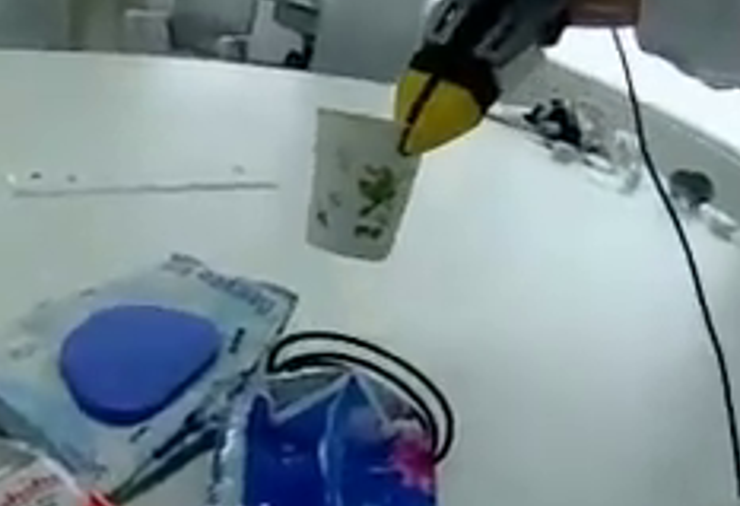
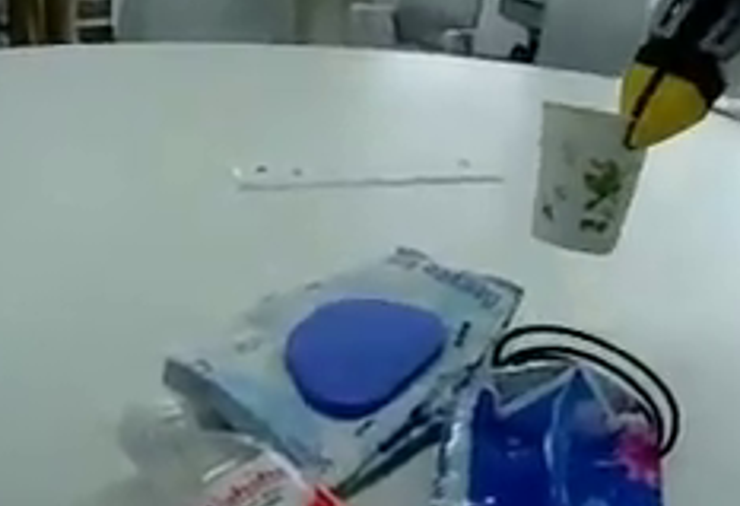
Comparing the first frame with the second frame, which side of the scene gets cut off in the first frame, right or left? left
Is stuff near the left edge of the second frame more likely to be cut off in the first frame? yes
